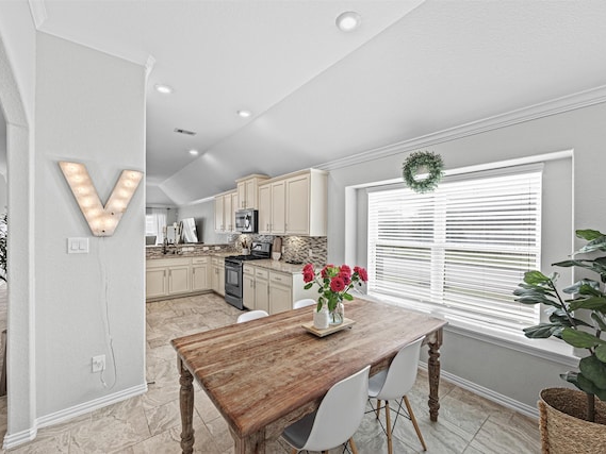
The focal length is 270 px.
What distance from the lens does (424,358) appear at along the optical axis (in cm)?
282

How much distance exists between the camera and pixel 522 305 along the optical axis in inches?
90.4

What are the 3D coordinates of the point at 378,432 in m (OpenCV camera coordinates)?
(0.56, 1.51, 1.96)

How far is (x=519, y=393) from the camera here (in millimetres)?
2142

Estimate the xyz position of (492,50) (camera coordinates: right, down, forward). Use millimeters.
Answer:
(1319, -1227, 1832)

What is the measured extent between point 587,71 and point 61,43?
3742 mm

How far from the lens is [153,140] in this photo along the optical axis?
4.59 m

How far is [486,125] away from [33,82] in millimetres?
3535

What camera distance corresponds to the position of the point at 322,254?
4126 mm

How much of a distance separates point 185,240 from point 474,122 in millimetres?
7654

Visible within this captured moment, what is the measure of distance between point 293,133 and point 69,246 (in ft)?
8.82

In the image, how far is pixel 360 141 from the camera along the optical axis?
3259 mm

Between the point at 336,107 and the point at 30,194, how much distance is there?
8.79 feet

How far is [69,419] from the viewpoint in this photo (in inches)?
83.6

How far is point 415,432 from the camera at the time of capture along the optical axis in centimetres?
192

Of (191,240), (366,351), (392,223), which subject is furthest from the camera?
(191,240)

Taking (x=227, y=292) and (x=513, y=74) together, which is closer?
(x=513, y=74)

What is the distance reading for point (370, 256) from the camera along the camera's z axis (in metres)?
3.63

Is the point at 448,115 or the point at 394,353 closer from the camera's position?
the point at 394,353

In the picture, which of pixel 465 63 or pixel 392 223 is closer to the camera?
pixel 465 63

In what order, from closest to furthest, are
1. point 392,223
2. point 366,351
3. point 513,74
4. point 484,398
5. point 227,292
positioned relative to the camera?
point 366,351
point 513,74
point 484,398
point 392,223
point 227,292

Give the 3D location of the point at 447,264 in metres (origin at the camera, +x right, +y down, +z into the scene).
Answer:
(1.54, 0.40, 2.82)

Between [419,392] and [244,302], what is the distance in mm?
3158
